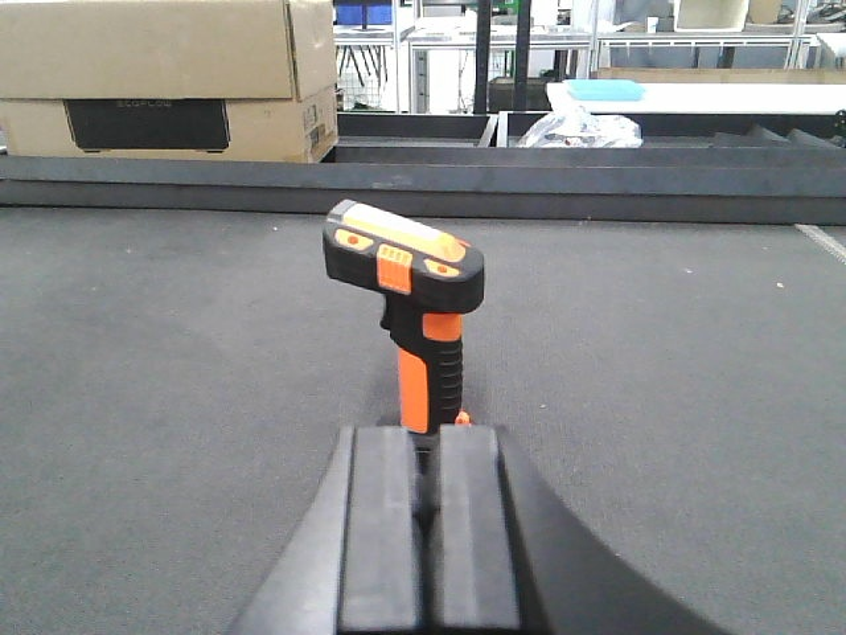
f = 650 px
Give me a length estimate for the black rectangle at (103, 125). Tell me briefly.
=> close to 240 millimetres
